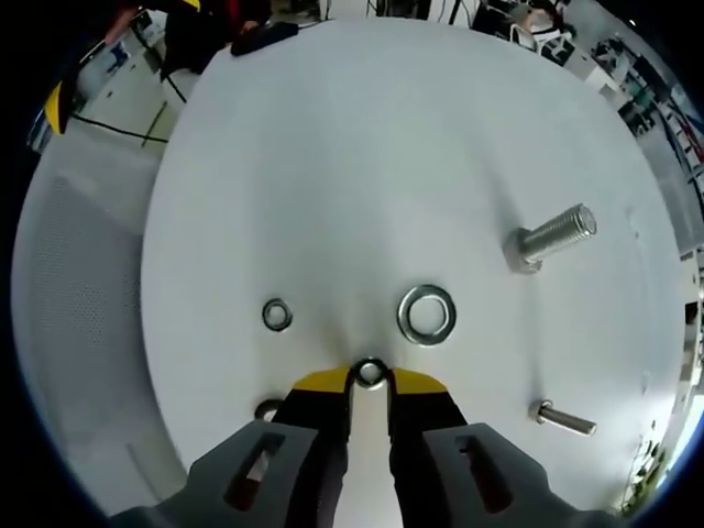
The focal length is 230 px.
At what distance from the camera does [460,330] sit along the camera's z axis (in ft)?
0.41

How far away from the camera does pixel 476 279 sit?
5.16 inches

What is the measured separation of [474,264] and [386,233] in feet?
0.19

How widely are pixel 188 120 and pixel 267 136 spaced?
13.5 centimetres

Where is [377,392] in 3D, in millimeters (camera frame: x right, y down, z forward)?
(10, 69, 117)

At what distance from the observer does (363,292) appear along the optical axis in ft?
0.43

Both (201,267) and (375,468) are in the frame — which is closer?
(375,468)

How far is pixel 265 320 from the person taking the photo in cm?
12.6

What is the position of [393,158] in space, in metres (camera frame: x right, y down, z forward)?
(0.023, -0.077, 0.150)

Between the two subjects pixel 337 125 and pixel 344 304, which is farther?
pixel 337 125

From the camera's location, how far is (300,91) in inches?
6.67

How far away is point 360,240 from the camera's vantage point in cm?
13.7

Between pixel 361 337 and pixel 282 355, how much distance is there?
4.7cm

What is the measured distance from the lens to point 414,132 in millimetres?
156

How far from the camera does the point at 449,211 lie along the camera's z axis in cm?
14.1

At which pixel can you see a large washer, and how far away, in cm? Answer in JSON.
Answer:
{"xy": [428, 314], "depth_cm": 12.6}

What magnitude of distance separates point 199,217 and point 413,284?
0.16 meters

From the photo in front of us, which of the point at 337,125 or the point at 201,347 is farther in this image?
the point at 337,125
